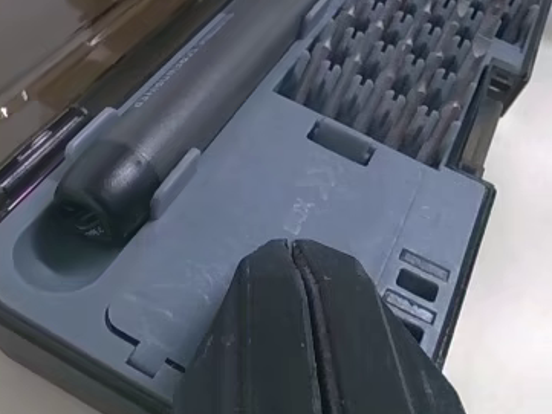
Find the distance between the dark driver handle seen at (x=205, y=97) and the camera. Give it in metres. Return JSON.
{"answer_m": 0.120}
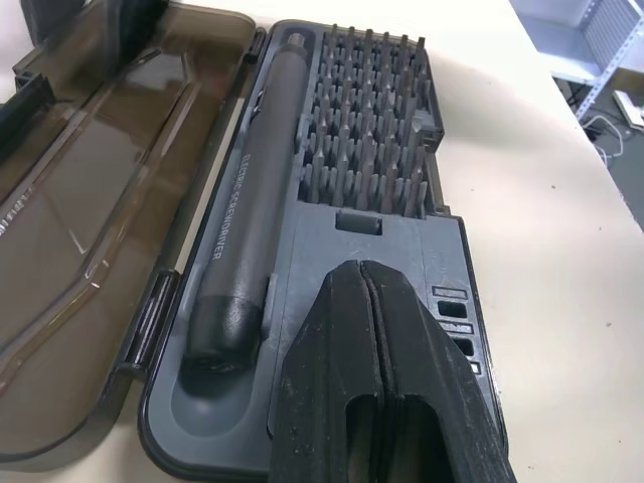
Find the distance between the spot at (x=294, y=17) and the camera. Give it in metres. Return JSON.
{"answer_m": 0.222}
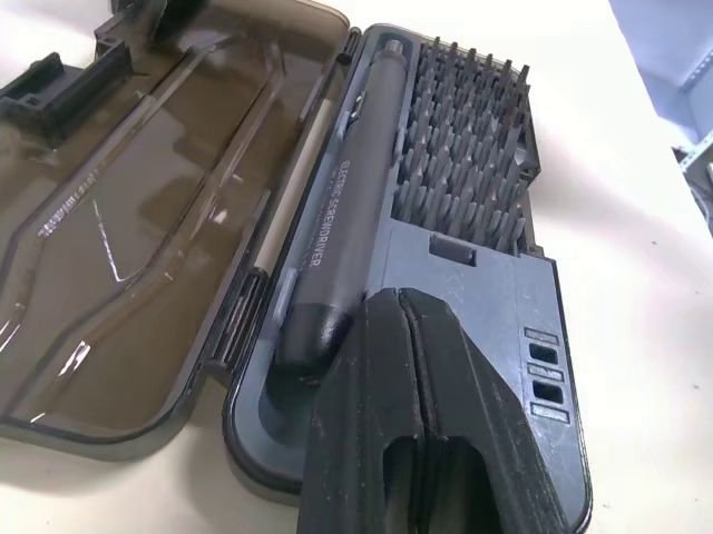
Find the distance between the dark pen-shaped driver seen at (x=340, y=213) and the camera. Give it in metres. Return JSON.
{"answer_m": 0.112}
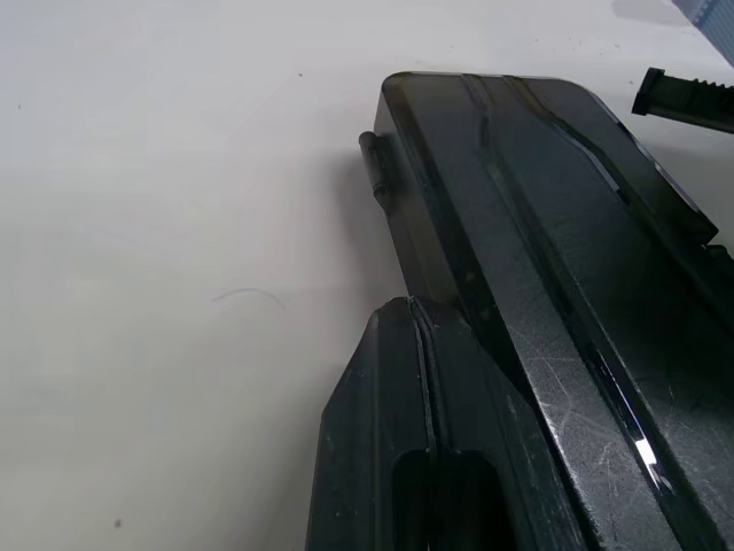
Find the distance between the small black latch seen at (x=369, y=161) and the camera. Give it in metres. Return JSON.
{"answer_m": 0.135}
